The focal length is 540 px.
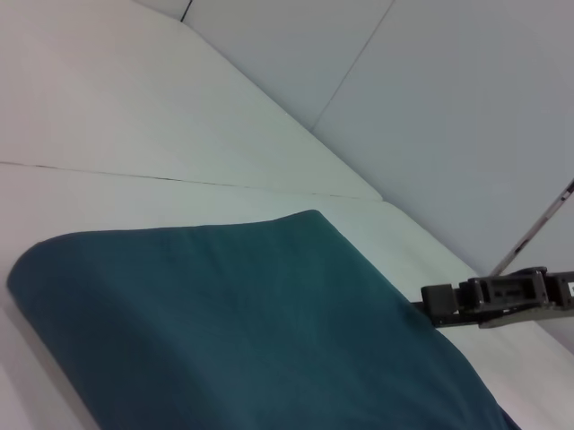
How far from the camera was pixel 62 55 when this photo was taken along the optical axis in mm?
578

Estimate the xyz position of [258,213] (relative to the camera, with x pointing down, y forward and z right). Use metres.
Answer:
(-0.005, 0.522, -0.021)

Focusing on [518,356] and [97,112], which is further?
[518,356]

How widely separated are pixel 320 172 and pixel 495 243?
0.264m

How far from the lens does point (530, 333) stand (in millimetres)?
675

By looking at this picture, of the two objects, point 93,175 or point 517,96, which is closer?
point 93,175

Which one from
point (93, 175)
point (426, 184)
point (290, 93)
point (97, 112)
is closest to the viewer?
point (93, 175)

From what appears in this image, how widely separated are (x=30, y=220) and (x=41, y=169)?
0.216 ft

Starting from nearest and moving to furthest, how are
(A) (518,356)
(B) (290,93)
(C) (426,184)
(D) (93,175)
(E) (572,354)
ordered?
(D) (93,175) → (A) (518,356) → (E) (572,354) → (C) (426,184) → (B) (290,93)

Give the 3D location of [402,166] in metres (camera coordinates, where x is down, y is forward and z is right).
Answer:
(-0.081, 0.842, 0.187)

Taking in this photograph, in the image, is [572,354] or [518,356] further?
[572,354]

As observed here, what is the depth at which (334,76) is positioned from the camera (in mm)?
905

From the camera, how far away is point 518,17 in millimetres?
746

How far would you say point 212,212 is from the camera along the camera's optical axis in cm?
46.8

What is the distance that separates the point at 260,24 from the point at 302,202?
1.627 ft

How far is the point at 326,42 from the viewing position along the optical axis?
2.993 ft

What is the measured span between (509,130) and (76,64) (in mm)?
558

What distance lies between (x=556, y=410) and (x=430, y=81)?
0.486 metres

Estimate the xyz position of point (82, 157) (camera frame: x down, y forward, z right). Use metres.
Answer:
(-0.047, 0.422, -0.153)

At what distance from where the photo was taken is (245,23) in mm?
1006

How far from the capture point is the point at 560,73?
2.356 ft

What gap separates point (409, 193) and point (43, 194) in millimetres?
597

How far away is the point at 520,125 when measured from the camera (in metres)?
0.747
